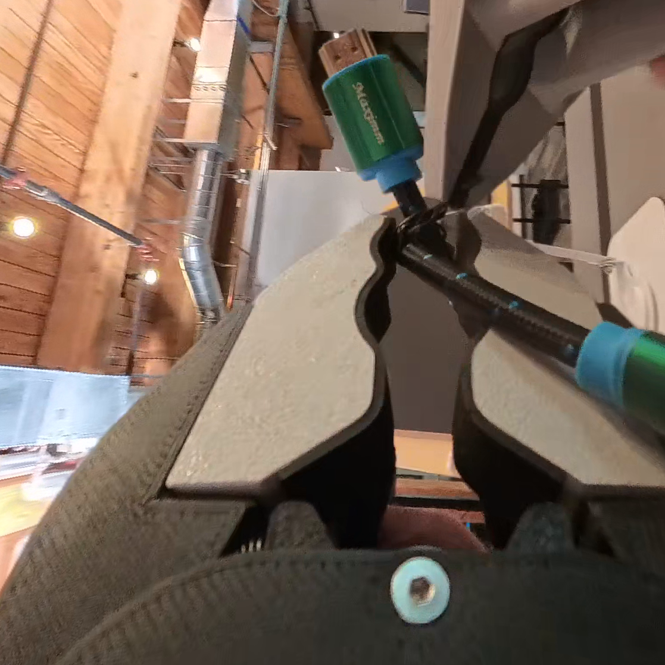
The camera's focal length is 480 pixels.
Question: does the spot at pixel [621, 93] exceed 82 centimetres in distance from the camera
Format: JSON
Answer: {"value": false}

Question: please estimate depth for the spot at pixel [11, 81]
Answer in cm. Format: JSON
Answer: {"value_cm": 302.4}

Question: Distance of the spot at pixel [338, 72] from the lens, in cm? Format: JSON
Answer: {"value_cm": 11.7}

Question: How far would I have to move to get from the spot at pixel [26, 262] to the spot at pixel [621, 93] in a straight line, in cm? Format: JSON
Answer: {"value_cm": 358.1}

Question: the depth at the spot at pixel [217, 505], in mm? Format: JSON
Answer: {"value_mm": 69}

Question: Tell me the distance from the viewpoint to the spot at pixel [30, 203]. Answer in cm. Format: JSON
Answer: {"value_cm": 331.2}

